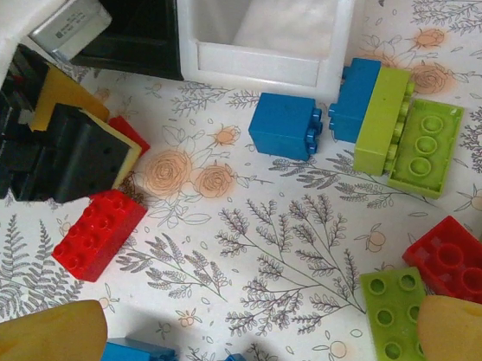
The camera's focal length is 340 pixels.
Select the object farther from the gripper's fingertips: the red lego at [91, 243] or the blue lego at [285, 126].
the red lego

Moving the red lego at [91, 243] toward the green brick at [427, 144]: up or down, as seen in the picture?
up

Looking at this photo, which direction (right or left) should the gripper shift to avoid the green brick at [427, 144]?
left

